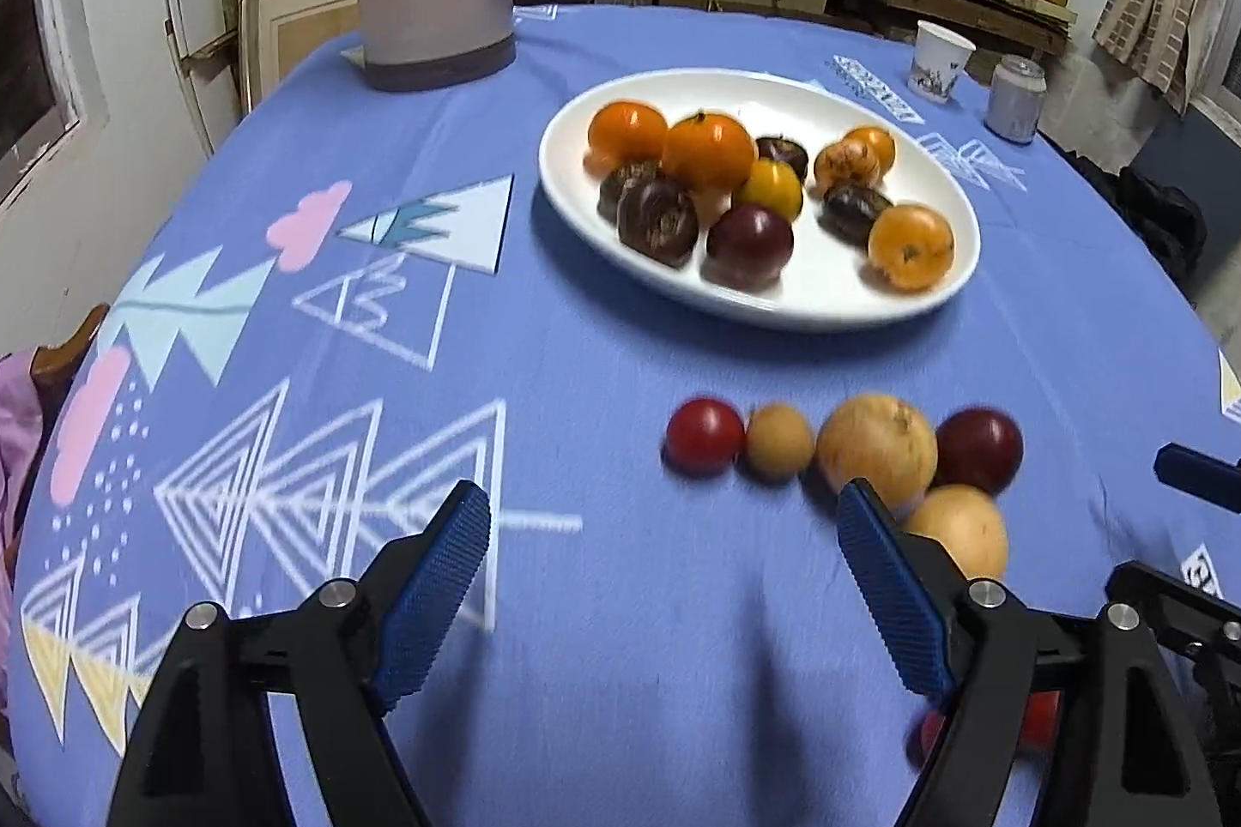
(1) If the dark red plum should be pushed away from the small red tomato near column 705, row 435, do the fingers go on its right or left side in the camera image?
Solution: left
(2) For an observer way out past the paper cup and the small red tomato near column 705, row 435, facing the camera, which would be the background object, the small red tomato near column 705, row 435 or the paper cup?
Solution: the small red tomato
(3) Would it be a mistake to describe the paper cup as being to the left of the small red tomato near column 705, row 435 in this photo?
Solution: yes
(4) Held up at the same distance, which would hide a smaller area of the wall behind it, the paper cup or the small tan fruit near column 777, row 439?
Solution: the small tan fruit
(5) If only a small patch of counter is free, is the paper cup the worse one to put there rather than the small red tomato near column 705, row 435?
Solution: yes
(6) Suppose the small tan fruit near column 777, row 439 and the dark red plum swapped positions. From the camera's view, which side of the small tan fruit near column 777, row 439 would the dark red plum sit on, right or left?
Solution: left
